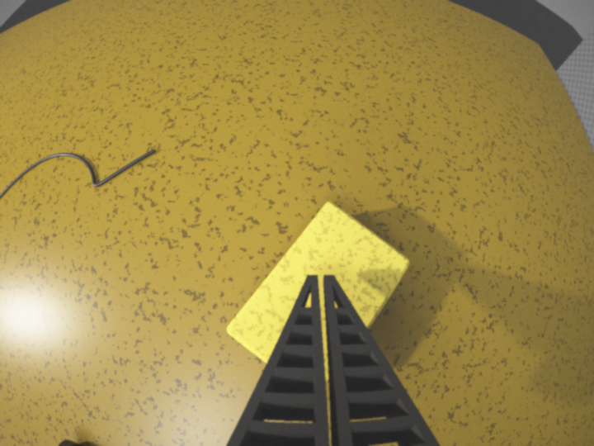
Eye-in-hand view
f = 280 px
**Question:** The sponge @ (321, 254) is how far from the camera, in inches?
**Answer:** 5.6 in

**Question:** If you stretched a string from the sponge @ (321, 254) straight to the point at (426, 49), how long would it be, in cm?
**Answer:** 27.5 cm

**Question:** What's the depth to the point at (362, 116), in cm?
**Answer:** 21.5 cm

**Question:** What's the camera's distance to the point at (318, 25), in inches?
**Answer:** 10.1 in

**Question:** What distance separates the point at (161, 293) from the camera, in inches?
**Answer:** 6.5 in

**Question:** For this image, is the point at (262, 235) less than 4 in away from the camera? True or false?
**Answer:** false

